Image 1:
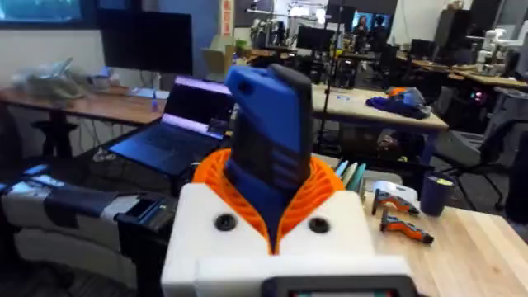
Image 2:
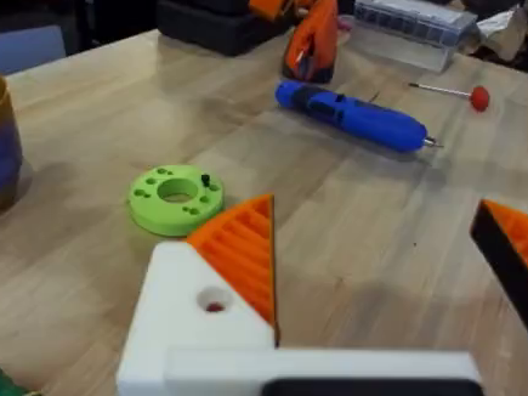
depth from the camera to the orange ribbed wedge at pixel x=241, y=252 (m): 0.16
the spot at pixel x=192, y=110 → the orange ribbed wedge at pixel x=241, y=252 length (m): 0.45
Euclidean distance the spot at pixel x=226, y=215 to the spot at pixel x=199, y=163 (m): 0.33
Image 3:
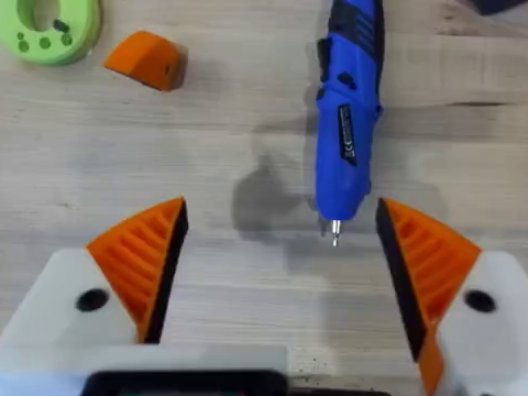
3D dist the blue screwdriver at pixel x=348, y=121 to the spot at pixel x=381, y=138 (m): 0.06
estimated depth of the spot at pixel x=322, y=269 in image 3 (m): 0.38
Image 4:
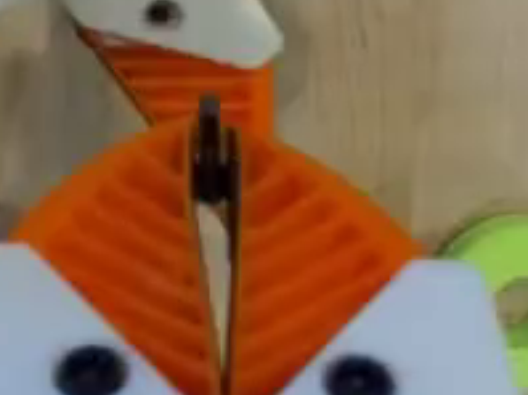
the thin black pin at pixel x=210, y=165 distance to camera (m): 0.18
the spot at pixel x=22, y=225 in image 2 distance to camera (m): 0.39
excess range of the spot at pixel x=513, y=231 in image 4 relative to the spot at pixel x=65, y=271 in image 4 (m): 0.30
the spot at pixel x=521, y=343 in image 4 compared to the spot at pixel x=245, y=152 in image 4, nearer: spot at pixel x=245, y=152 in image 4
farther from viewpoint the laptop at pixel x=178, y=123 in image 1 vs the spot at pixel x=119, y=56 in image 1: spot at pixel x=119, y=56 in image 1
